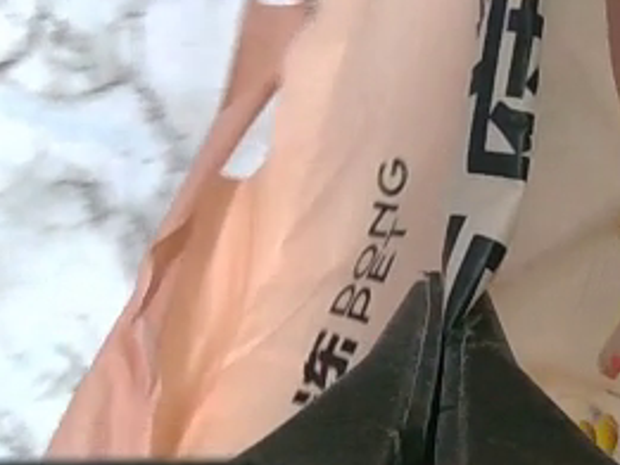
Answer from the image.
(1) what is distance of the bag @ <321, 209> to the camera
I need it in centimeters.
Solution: I'd estimate 18.5 centimeters.
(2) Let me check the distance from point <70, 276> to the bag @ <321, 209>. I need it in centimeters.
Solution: That's roughly 14.9 centimeters.
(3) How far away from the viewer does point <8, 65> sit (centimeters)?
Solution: The camera is 31.2 centimeters from point <8, 65>.
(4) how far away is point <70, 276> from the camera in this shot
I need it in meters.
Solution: That's 0.312 meters.
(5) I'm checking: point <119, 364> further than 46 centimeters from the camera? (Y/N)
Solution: N
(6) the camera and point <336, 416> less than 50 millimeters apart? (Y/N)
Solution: N
